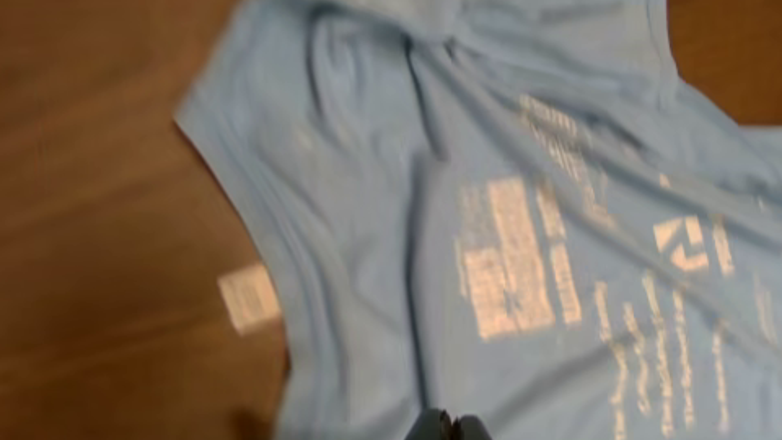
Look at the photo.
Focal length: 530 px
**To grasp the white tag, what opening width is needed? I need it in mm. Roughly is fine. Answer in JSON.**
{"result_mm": 23}

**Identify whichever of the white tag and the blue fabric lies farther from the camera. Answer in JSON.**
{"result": "blue fabric"}

